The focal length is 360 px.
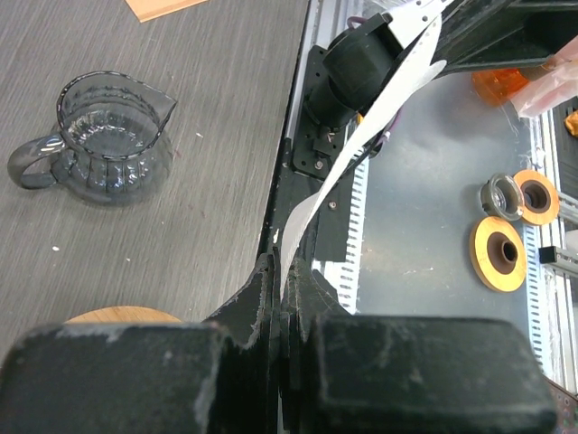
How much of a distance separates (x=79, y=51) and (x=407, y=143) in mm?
445

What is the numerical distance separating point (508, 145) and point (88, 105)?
68.6 centimetres

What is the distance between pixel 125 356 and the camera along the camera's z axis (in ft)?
0.104

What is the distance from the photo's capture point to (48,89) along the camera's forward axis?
34.8 cm

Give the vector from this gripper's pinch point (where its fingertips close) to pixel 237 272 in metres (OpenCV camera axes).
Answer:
(-0.054, 0.040, 0.237)

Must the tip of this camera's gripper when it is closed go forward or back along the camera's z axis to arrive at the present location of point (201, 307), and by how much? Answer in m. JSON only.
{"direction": "forward", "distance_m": 0.212}

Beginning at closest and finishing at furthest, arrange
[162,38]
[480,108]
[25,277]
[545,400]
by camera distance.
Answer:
[545,400] → [25,277] → [162,38] → [480,108]

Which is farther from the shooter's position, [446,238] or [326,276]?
[446,238]

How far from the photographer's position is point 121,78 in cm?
29.2

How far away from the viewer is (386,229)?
1.599ft

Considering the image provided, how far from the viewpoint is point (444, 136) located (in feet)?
1.924

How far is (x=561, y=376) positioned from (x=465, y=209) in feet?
1.038

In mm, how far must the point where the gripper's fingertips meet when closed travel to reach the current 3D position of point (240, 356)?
106

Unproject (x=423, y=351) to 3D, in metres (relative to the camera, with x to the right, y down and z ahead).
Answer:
(0.012, 0.012, 0.032)

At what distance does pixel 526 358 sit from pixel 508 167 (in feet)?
2.381

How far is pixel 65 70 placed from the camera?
14.15 inches

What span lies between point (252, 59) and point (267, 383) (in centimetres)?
46.8

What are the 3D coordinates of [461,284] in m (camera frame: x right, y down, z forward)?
(0.256, 0.097, 0.524)

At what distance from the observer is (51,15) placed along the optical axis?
1.203 ft

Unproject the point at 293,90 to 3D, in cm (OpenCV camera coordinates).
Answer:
(0.6, -17.4, 48.1)

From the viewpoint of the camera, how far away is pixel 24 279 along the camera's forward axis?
0.304 m

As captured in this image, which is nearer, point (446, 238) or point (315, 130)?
point (315, 130)

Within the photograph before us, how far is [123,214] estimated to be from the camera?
0.350 metres

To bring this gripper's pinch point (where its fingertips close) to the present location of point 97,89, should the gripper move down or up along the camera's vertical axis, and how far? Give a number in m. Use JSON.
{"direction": "up", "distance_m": 0.128}

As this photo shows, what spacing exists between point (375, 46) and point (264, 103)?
15.7 centimetres

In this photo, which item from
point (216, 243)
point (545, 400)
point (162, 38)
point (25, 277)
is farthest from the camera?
point (162, 38)

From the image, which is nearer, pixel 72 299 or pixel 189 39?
pixel 72 299
